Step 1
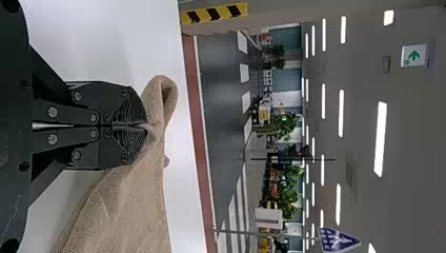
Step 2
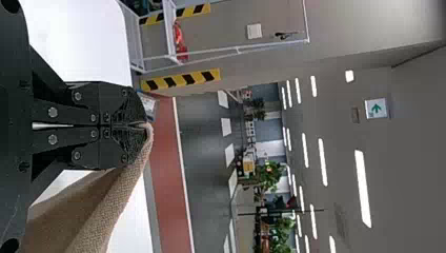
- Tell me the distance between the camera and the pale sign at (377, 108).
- 2.73 metres from the camera.
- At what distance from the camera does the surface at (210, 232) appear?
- 4.16 metres from the camera.
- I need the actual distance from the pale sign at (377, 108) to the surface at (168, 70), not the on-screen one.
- Straight line: 2.47 metres.
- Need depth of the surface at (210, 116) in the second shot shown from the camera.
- About 5.42 metres.
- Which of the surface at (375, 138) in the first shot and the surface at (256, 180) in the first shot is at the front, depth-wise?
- The surface at (375, 138) in the first shot is in front.
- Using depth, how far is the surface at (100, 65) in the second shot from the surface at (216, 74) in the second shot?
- ~1.68 metres
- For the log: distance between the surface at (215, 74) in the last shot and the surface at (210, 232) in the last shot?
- My estimate is 3.18 metres.
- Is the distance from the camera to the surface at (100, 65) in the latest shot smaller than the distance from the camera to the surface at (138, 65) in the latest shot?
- yes
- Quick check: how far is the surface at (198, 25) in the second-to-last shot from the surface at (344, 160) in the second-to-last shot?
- roughly 5.35 metres
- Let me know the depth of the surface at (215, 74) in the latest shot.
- Approximately 2.12 metres.
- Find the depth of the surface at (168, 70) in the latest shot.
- Estimated at 2.17 metres.
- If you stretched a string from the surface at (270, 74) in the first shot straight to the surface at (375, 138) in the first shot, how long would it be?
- About 9.99 metres apart.
